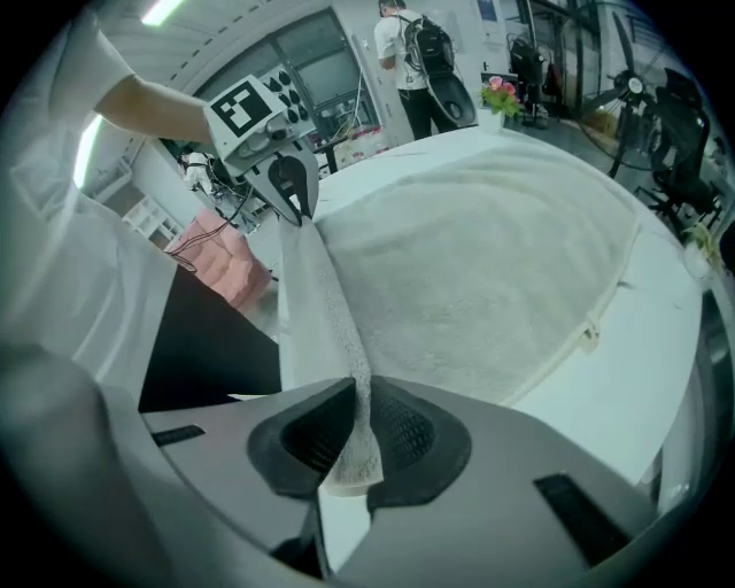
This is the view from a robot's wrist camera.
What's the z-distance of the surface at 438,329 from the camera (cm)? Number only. 13.5
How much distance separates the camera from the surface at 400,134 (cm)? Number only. 184.9
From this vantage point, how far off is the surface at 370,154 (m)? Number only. 2.072
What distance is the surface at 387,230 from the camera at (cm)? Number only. 21.8
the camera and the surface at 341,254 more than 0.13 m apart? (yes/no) yes
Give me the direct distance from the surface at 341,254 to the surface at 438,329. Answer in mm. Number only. 146
